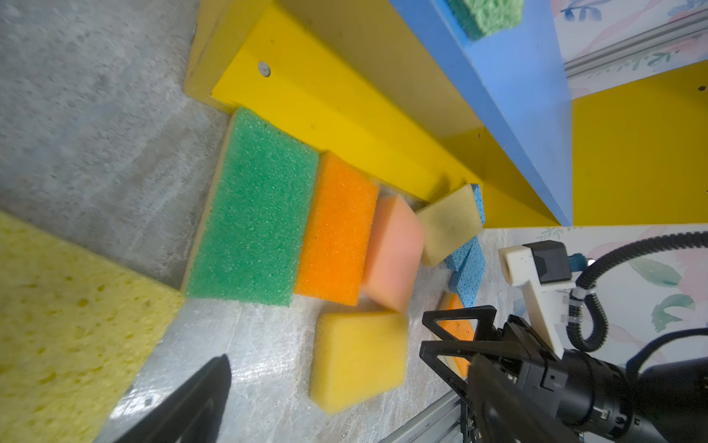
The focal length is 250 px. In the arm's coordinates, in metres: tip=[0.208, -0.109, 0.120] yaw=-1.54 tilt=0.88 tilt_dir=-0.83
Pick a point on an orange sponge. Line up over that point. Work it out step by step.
Orange sponge: at (337, 228)
Going straight down, the gripper lands at: (237, 312)
Error right in the image ≈ 0.076 m
Error up in the image ≈ 0.058 m
Image right, in the arm's axes = (cos(yaw), sin(yaw)) = (cos(-1.54), sin(-1.54)) = (0.031, -1.000)
Image up, in the arm's axes = (-sin(yaw), cos(yaw)) = (1.000, 0.031)
Move = error right · image right + error up · image up = 0.076 · (0.031, -1.000) + 0.058 · (1.000, 0.031) = (0.060, -0.074) m
New position = tip + move = (0.208, -0.109) + (0.060, -0.074) = (0.268, -0.183) m
Length of the move = √(0.060² + (-0.074)²) = 0.095 m
Lined up to begin with (within 0.02 m)? 0.095 ≥ 0.02, so no
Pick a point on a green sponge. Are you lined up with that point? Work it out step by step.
Green sponge: at (244, 260)
Going straight down, the gripper lands at: (237, 312)
Error right in the image ≈ -0.004 m
Error up in the image ≈ 0.034 m
Image right, in the arm's axes = (cos(yaw), sin(yaw)) = (cos(-1.54), sin(-1.54)) = (0.031, -1.000)
Image up, in the arm's axes = (-sin(yaw), cos(yaw)) = (1.000, 0.031)
Move = error right · image right + error up · image up = -0.004 · (0.031, -1.000) + 0.034 · (1.000, 0.031) = (0.034, 0.005) m
New position = tip + move = (0.208, -0.109) + (0.034, 0.005) = (0.242, -0.104) m
Length of the move = √(0.034² + 0.005²) = 0.034 m
Lined up (within 0.02 m)? 0.034 ≥ 0.02, so no
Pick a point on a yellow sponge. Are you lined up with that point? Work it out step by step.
Yellow sponge: at (360, 354)
Going straight down, the gripper lands at: (237, 312)
Error right in the image ≈ 0.102 m
Error up in the image ≈ -0.049 m
Image right, in the arm's axes = (cos(yaw), sin(yaw)) = (cos(-1.54), sin(-1.54)) = (0.031, -1.000)
Image up, in the arm's axes = (-sin(yaw), cos(yaw)) = (1.000, 0.031)
Move = error right · image right + error up · image up = 0.102 · (0.031, -1.000) + (-0.049) · (1.000, 0.031) = (-0.046, -0.104) m
New position = tip + move = (0.208, -0.109) + (-0.046, -0.104) = (0.162, -0.213) m
Length of the move = √((-0.046)² + (-0.104)²) = 0.114 m
Lined up (within 0.02 m)? 0.114 ≥ 0.02, so no
